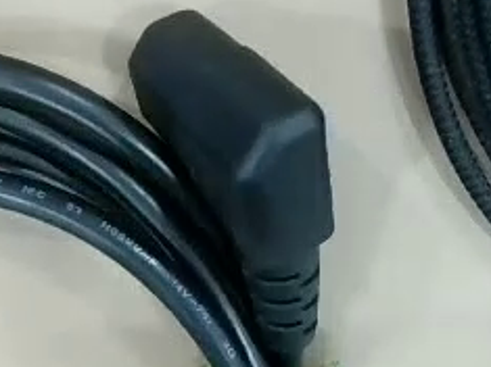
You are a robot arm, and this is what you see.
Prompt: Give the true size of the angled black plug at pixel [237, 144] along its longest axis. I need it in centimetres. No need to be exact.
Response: 5 centimetres

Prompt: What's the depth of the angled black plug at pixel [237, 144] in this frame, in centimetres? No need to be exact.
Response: 10 centimetres

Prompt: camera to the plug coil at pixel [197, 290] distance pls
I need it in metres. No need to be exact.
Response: 0.13 metres

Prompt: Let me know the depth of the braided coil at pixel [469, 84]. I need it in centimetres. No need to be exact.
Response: 13 centimetres

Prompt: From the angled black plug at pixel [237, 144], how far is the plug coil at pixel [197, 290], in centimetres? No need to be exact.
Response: 3 centimetres

